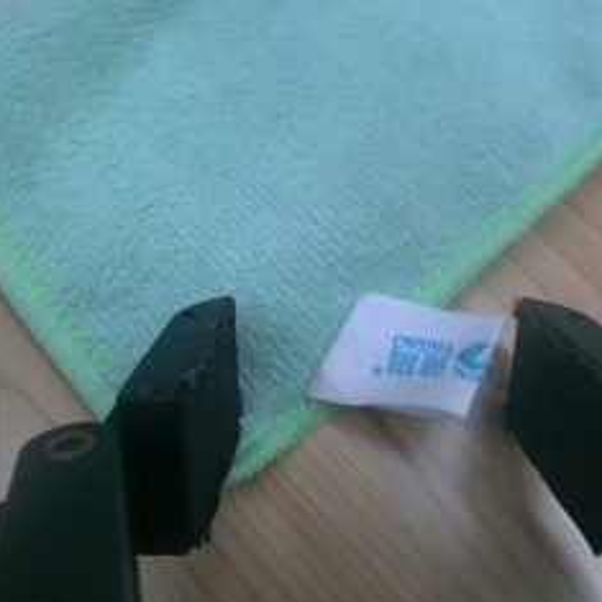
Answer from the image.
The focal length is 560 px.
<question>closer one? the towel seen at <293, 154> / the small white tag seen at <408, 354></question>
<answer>The small white tag</answer>
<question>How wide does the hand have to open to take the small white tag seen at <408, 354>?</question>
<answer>Around 2.5 centimeters</answer>
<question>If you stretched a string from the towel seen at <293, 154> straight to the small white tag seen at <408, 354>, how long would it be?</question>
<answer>Around 4.9 centimeters</answer>
